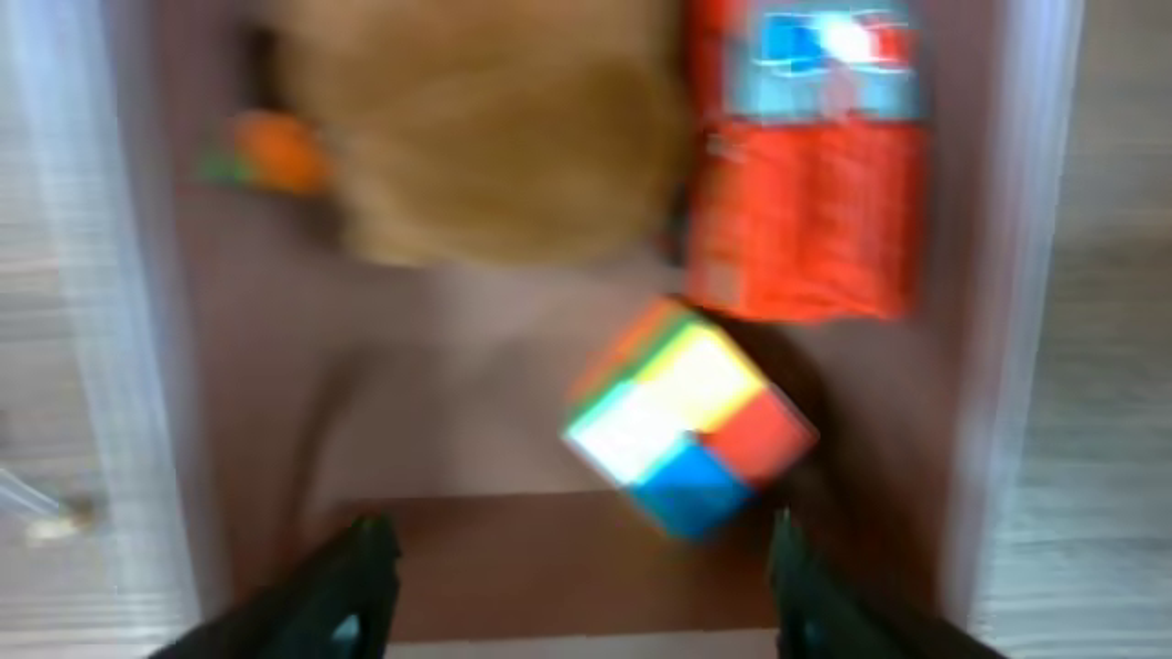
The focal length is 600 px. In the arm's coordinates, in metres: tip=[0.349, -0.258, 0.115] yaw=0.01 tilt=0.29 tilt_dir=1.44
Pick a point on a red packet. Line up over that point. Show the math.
Red packet: at (817, 165)
Where the gripper would land: (569, 366)
Offset right in the picture ≈ 0.057 m
Offset up in the picture ≈ 0.064 m
Picture right, in the arm's axes = (cos(yaw), sin(yaw)) = (cos(0.01), sin(0.01)) = (1.000, 0.010)
Picture up, in the arm's axes = (-sin(yaw), cos(yaw)) = (-0.010, 1.000)
Move = offset right × picture right + offset up × picture up = 0.057 × (1.000, 0.010) + 0.064 × (-0.010, 1.000) = (0.056, 0.065) m
Target = tip + move = (0.349, -0.258) + (0.056, 0.065) = (0.405, -0.193) m
Distance to move = √(0.056² + 0.065²) = 0.086 m
Lined up already (within 0.02 m)? 0.086 ≥ 0.02, so no
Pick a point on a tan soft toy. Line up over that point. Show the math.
Tan soft toy: at (488, 127)
Where the gripper would land: (569, 366)
Offset right in the picture ≈ -0.019 m
Offset up in the picture ≈ 0.071 m
Picture right, in the arm's axes = (cos(yaw), sin(yaw)) = (cos(0.01), sin(0.01)) = (1.000, 0.010)
Picture up, in the arm's axes = (-sin(yaw), cos(yaw)) = (-0.010, 1.000)
Move = offset right × picture right + offset up × picture up = -0.019 × (1.000, 0.010) + 0.071 × (-0.010, 1.000) = (-0.020, 0.071) m
Target = tip + move = (0.349, -0.258) + (-0.020, 0.071) = (0.329, -0.187) m
Distance to move = √((-0.020)² + 0.071²) = 0.074 m
Lined up already (within 0.02 m)? 0.074 ≥ 0.02, so no
